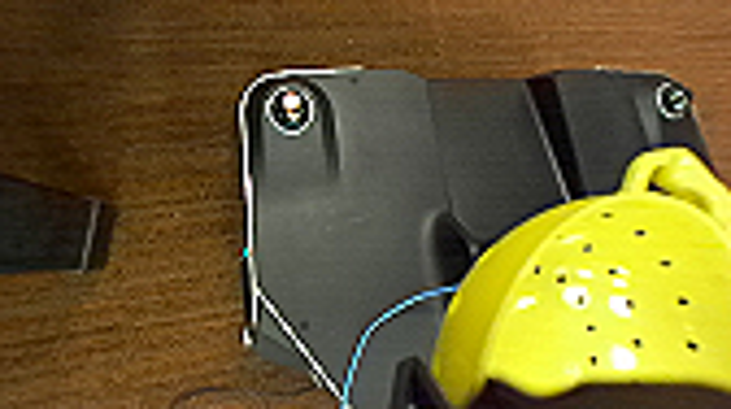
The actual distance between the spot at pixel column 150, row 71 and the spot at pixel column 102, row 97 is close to 9.1 cm.
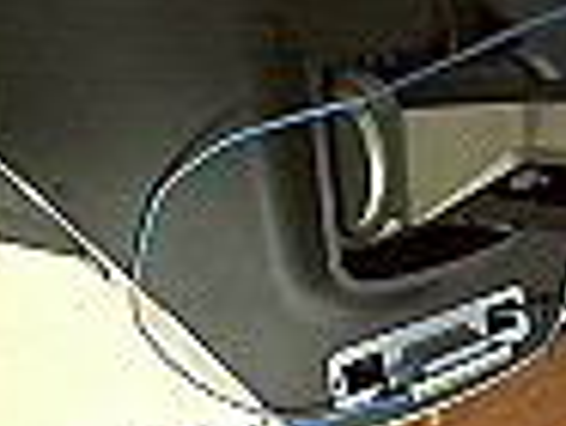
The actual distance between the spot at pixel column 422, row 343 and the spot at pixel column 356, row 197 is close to 17.8 cm.
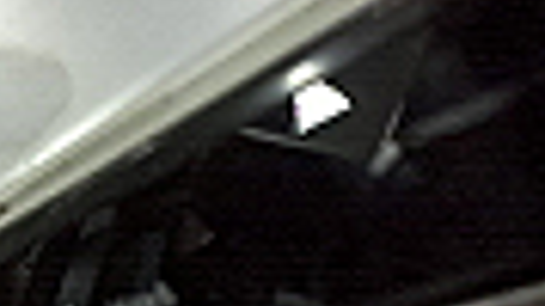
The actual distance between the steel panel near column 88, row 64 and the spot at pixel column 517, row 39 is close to 7.9 cm.
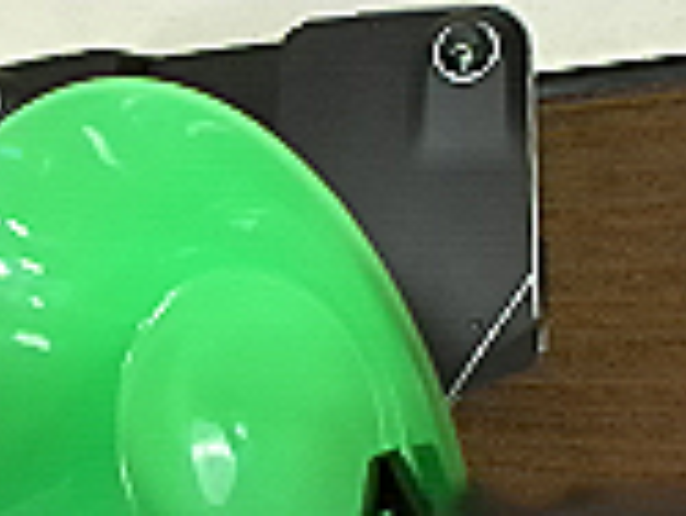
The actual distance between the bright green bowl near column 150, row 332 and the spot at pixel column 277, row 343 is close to 5.3 cm.
